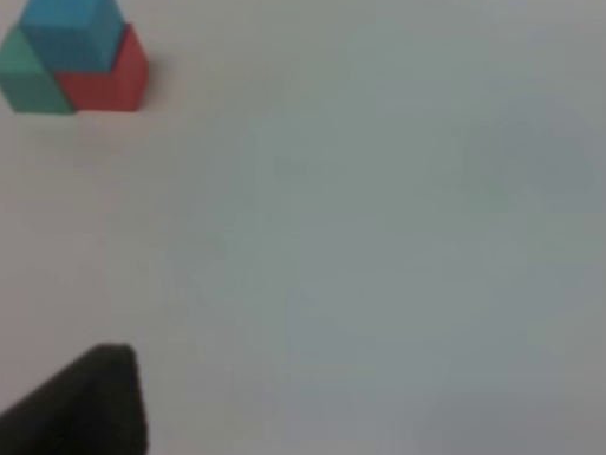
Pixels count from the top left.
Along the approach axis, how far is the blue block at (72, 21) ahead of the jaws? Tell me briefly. 329 millimetres forward.
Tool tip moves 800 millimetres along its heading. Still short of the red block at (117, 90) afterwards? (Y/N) N
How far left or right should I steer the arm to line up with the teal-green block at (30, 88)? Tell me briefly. 208 millimetres left, roughly.
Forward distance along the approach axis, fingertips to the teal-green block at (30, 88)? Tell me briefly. The teal-green block at (30, 88) is 348 millimetres ahead.
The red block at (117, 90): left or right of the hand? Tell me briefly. The answer is left.
